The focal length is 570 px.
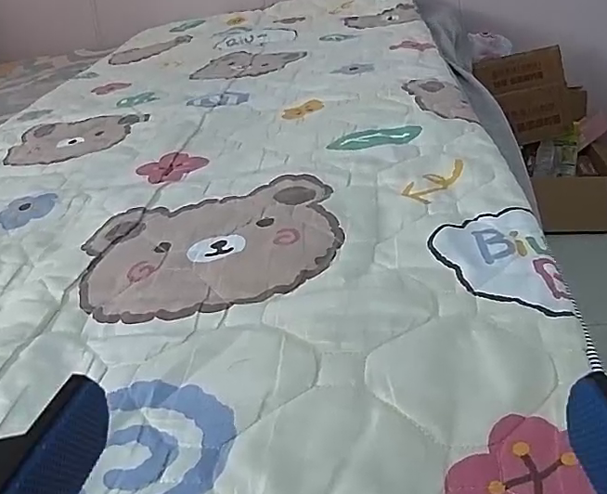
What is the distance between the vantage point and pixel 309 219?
0.472 m

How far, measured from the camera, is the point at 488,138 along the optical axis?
0.603m

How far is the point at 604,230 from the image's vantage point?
139.9cm

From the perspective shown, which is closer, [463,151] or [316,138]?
[463,151]

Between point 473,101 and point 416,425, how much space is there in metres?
0.580

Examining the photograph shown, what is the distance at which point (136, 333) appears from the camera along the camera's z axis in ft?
1.225

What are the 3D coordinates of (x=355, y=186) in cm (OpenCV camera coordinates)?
(4.7, -5.6, 52.2)

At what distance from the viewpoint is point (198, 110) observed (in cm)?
82.9

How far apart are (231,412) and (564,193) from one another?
1342mm

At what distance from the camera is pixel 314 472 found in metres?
0.254

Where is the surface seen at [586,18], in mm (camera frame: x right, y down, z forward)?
(852, -689, 1475)

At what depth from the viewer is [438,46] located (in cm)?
102.0

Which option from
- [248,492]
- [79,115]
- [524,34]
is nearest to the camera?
[248,492]

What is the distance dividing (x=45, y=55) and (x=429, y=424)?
2.044 m

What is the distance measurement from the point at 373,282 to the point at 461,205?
0.135 m

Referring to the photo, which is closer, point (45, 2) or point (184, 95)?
point (184, 95)

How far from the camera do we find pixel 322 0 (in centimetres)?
153.7

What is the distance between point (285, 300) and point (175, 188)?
0.242 meters

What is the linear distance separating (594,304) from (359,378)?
107.3 cm

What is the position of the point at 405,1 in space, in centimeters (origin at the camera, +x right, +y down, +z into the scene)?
(26.6, -65.4, 140.5)

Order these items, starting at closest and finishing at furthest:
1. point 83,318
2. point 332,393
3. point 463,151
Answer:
1. point 332,393
2. point 83,318
3. point 463,151

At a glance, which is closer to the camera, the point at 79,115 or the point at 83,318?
the point at 83,318

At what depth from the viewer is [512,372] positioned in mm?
300
